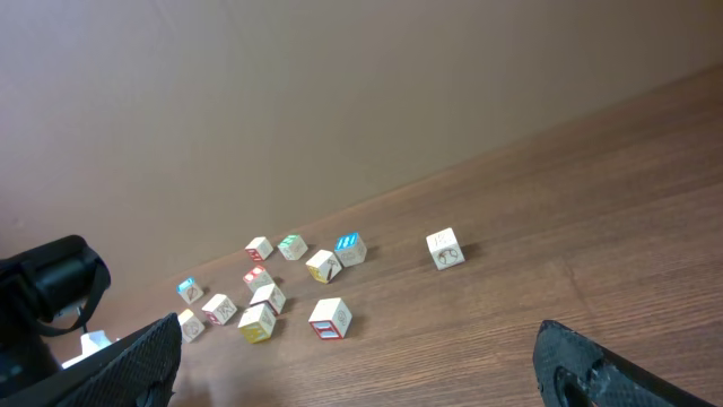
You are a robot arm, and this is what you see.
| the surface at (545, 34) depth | 20.2 in |
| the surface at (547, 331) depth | 3.5 in |
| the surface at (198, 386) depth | 16.4 in |
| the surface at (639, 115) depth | 18.7 in |
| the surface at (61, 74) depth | 23.9 in |
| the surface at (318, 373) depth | 13.8 in |
